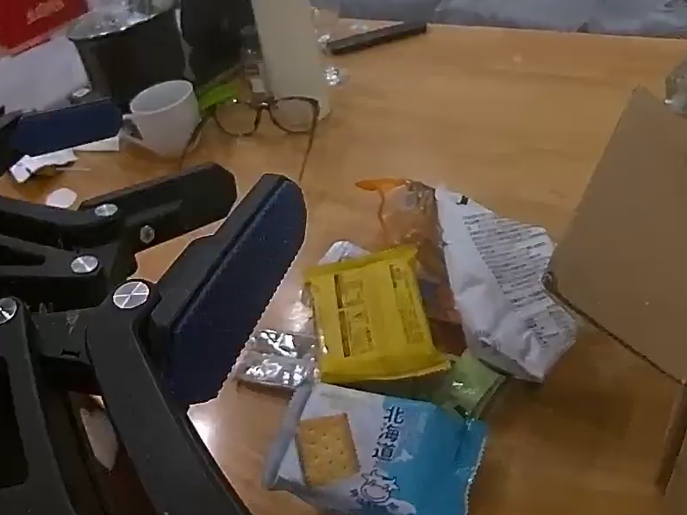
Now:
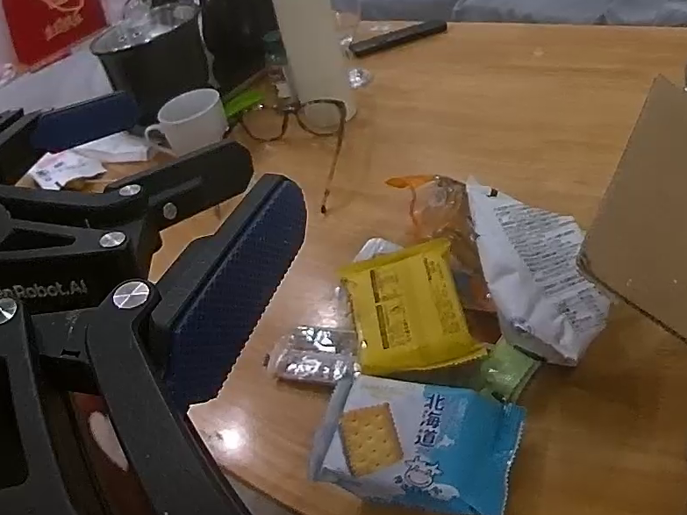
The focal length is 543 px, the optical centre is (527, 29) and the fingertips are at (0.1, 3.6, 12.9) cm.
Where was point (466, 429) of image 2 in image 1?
[425, 444]
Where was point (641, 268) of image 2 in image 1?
[612, 287]
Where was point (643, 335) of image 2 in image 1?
[615, 353]
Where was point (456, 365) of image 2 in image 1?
[419, 376]
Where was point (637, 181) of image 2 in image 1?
[612, 194]
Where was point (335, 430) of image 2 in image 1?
[291, 438]
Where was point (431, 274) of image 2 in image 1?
[396, 281]
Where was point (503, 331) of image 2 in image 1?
[468, 343]
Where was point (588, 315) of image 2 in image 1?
[556, 331]
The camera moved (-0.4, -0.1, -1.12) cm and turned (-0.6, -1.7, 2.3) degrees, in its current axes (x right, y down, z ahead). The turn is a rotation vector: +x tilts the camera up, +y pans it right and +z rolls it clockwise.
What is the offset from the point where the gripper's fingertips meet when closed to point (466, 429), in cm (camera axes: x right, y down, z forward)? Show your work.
Same point in image 1: (425, 444)
Lens distortion: too large to triangulate
Estimated depth ≈ 21.4 cm
Right of the camera ≈ -3.1 cm
Down from the camera ≈ 19.8 cm
Offset = (right, down, depth) − fingertips = (-3.1, 19.8, 21.4) − (0.1, 3.6, 12.9) = (-3.2, 16.2, 8.5) cm
Would closing now pinch that exact spot? no
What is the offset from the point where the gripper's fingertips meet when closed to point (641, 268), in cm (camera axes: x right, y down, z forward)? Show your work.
Same point in image 1: (612, 287)
Lens distortion: too large to triangulate
Estimated depth ≈ 18.7 cm
Right of the camera ≈ 4.3 cm
Down from the camera ≈ 9.0 cm
Offset = (right, down, depth) − fingertips = (4.3, 9.0, 18.7) − (0.1, 3.6, 12.9) = (4.2, 5.4, 5.8) cm
Would closing now pinch that exact spot? no
